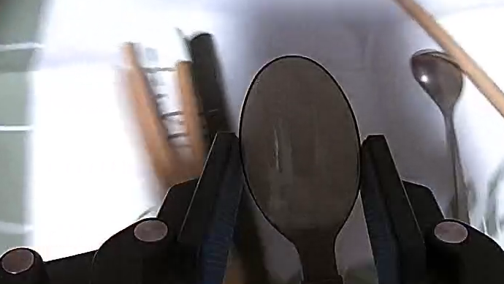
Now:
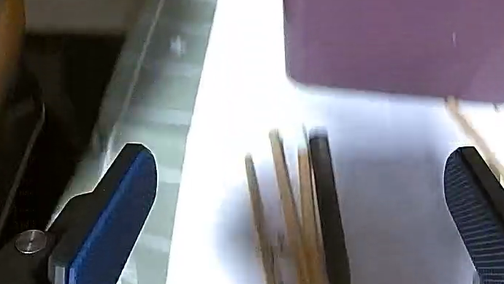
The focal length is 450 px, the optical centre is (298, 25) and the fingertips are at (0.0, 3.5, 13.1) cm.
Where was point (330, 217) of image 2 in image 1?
[224, 157]
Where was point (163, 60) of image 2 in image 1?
out of view
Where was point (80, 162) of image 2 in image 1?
out of view
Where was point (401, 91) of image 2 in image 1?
out of view
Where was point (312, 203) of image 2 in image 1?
[198, 140]
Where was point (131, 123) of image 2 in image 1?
out of view
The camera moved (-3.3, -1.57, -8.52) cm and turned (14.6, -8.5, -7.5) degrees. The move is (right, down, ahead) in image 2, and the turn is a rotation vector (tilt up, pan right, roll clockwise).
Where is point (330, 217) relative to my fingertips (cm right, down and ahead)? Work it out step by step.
Match in image 1: (224, 157)
Lens distortion: too large to triangulate
Depth by eye ~ 24.9 cm
Right of the camera ~ 1.9 cm
Down from the camera ~ 11.3 cm
Offset = (right, down, depth) - fingertips = (1.9, 11.3, 24.9) - (0.0, 3.5, 13.1) = (1.9, 7.8, 11.8) cm
Between the fingers? no
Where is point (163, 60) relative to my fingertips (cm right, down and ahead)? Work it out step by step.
Match in image 1: out of view, so can't triangulate
Depth by eye ~ 34.2 cm
Right of the camera ~ -10.6 cm
Down from the camera ~ 2.7 cm
Offset = (right, down, depth) - fingertips = (-10.6, 2.7, 34.2) - (0.0, 3.5, 13.1) = (-10.6, -0.8, 21.1) cm
Between the fingers? no
